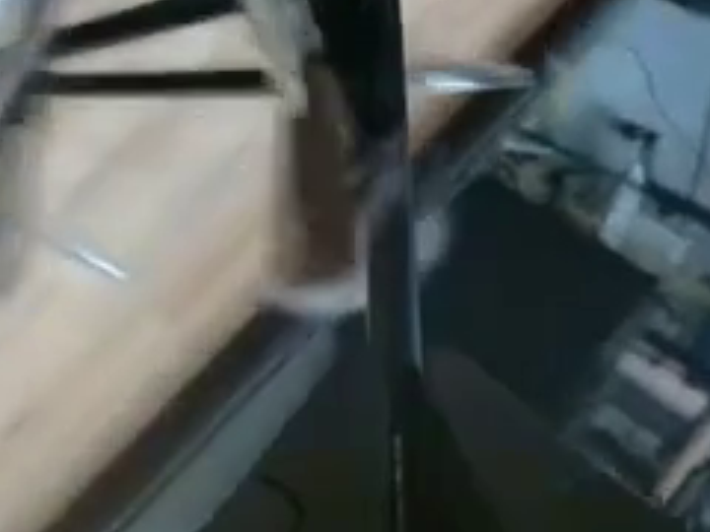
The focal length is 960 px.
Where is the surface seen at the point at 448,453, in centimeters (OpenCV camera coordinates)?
(0.8, 1.6, 8.1)

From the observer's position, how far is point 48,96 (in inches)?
9.90

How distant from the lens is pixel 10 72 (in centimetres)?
23.7

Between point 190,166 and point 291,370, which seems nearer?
point 190,166

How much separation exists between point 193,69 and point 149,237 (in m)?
0.065

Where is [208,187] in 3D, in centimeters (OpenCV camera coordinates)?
(-5.1, -2.7, 32.8)

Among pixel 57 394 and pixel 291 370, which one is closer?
pixel 57 394

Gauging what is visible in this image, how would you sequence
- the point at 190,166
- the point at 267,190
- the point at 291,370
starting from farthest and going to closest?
the point at 291,370
the point at 267,190
the point at 190,166

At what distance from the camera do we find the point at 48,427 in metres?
0.336

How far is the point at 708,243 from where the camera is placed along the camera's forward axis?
299.9 centimetres

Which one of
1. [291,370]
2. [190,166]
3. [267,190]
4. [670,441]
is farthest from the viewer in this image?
[670,441]

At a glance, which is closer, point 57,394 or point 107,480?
point 57,394

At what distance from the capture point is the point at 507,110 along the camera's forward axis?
0.436 metres

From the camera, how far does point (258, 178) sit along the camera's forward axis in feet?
1.137

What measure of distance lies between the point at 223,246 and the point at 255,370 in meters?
0.062

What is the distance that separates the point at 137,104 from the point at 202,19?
1.62 inches

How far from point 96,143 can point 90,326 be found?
7.4cm

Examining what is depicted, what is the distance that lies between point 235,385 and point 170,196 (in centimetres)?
10.4

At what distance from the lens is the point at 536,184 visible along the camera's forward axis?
8.870 ft

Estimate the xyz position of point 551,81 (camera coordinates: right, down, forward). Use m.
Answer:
(0.091, -0.087, 0.449)

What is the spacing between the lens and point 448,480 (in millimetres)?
81

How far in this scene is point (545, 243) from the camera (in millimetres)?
2448
